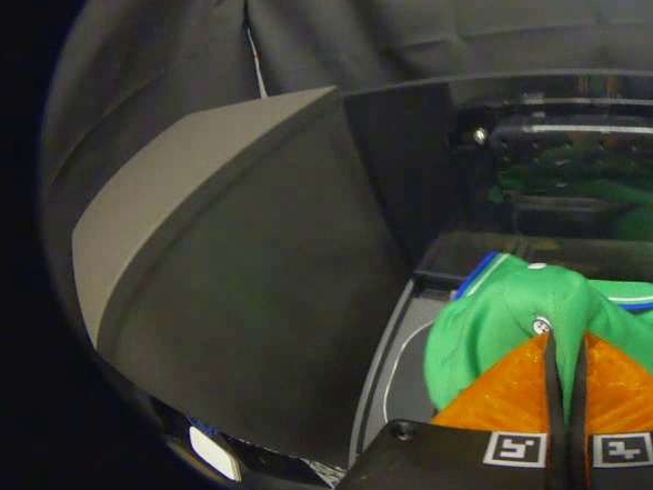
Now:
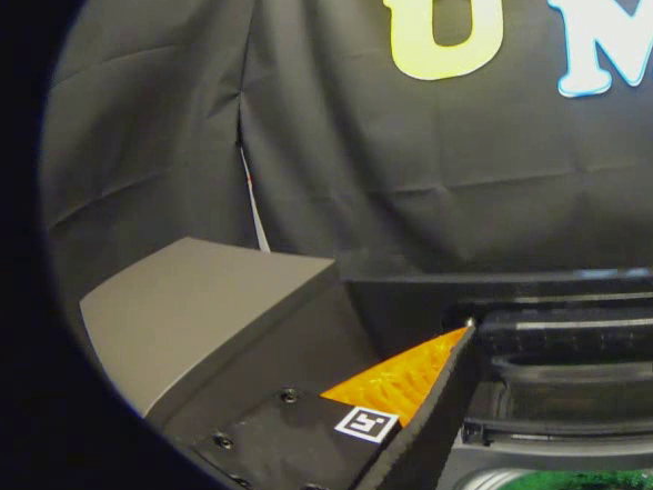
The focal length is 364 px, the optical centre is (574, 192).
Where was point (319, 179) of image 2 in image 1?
[328, 48]
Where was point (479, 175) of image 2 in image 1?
[495, 30]
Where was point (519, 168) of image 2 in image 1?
[538, 24]
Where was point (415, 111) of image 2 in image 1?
out of view
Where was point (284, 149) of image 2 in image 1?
[293, 24]
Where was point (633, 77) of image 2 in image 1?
out of view
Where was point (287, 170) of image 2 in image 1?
[295, 44]
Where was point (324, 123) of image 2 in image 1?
out of view
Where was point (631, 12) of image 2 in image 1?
out of view
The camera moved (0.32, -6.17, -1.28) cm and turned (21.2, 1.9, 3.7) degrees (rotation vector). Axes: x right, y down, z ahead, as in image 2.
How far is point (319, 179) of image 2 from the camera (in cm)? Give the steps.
In image 1: (328, 48)
Lens distortion: too large to triangulate
Estimated depth ≈ 77.5 cm
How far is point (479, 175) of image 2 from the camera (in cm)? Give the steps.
In image 1: (495, 30)
Lens distortion: too large to triangulate
Estimated depth ≈ 79.4 cm
